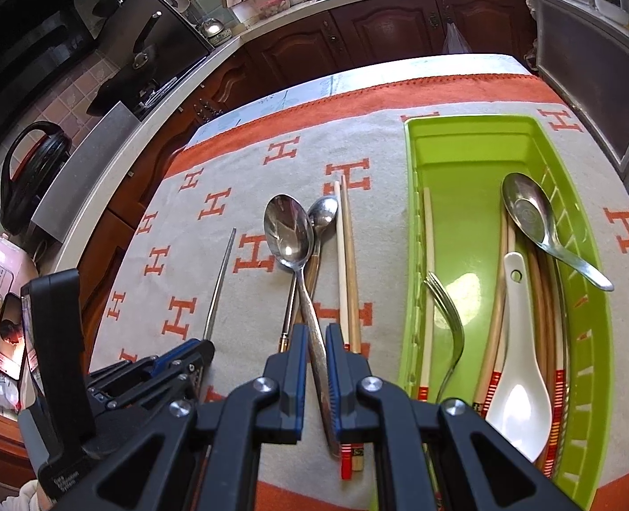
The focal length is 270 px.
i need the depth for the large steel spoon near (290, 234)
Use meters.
It's about 0.215 m away.

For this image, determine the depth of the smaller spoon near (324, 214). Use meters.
It's 0.229 m away.

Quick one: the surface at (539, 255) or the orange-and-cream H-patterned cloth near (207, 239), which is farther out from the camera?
The orange-and-cream H-patterned cloth near (207, 239) is more distant.

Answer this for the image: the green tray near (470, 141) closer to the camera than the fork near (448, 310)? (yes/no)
no

